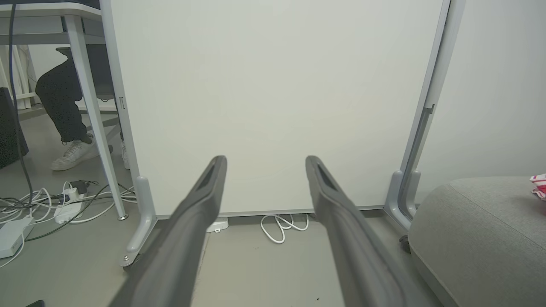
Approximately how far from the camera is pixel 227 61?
60.6 centimetres

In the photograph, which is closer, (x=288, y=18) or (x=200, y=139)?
(x=288, y=18)

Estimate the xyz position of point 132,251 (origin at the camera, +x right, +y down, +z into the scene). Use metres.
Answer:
(-0.436, 0.323, 0.625)

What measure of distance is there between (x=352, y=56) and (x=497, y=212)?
0.530m

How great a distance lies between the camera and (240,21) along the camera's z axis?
22.57 inches

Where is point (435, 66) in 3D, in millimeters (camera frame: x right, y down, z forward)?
(550, -276, 687)

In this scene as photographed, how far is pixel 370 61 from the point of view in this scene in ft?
2.134

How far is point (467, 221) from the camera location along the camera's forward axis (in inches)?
17.91

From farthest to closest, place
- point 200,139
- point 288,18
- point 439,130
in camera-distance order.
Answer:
point 439,130 → point 200,139 → point 288,18

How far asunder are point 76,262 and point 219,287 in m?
0.497

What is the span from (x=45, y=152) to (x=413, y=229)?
7.699 feet

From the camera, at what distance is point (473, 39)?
64.8cm

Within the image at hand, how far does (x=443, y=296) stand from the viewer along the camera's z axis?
50.0 centimetres

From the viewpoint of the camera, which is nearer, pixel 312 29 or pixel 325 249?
pixel 312 29

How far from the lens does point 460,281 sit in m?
0.446

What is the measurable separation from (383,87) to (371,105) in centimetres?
6.9

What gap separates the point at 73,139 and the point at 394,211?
191.6 centimetres

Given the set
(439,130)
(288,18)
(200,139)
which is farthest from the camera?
(439,130)

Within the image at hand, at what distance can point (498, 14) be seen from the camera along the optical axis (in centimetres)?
62.2

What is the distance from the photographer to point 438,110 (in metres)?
0.736

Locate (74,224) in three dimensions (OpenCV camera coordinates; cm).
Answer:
(-81.7, 31.5, 80.9)

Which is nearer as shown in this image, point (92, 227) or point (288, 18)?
point (288, 18)

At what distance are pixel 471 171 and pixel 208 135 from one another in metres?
1.071
